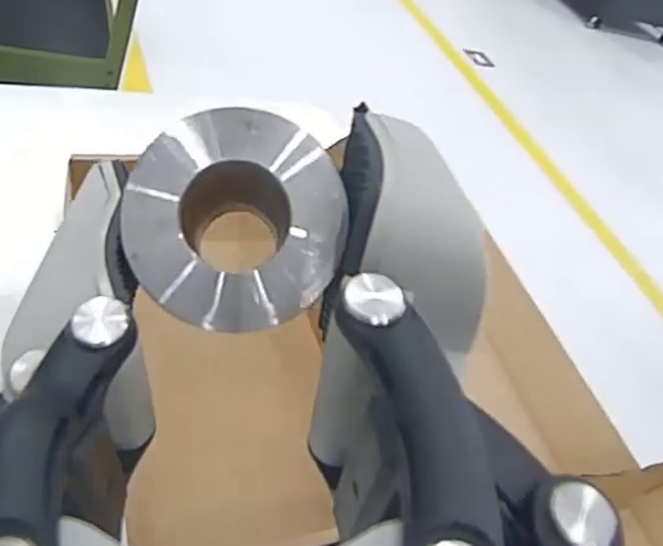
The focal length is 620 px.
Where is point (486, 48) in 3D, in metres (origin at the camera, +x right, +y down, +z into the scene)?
(0.605, -0.871, 2.331)

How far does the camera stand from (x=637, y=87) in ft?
8.537

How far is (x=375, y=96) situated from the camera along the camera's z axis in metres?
1.837

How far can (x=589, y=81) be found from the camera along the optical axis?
96.86 inches

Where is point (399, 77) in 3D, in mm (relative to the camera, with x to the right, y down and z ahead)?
(224, -641, 1970)

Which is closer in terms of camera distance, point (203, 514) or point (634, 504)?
point (203, 514)

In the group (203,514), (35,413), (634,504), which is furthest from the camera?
(634,504)

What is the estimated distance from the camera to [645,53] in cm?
292.5

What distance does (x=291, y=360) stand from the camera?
52.2cm

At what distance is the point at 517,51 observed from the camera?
241.4 cm

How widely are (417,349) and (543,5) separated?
3.237m

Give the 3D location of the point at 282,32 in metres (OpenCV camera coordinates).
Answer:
(-0.156, -0.775, 1.886)

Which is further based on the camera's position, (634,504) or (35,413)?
(634,504)

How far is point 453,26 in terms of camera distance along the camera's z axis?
234.8cm

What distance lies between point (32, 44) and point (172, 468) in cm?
76.1

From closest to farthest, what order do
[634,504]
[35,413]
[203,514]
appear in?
[35,413], [203,514], [634,504]

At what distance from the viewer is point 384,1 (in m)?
2.292

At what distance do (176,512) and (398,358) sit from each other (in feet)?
1.256

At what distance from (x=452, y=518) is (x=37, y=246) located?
0.502 m

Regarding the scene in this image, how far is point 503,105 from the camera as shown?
208.9 centimetres

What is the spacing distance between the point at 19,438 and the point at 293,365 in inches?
17.72
